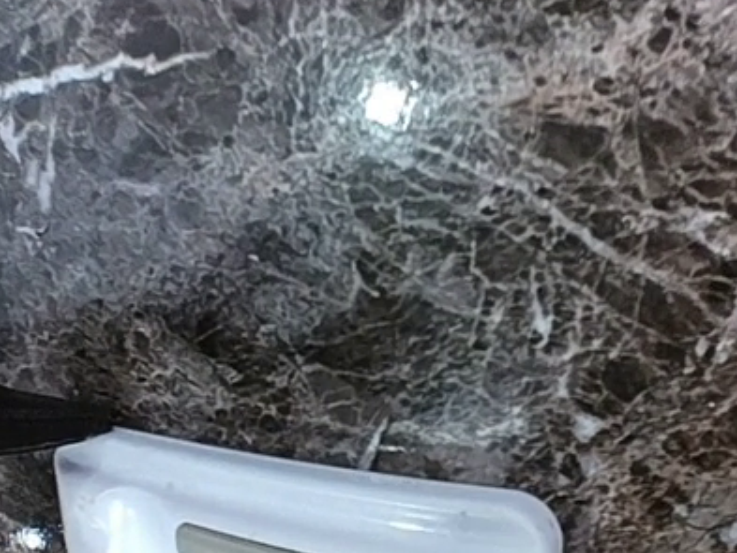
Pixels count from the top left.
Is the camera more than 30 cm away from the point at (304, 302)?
No

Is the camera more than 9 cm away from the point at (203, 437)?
Yes

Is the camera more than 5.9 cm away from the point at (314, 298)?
Yes

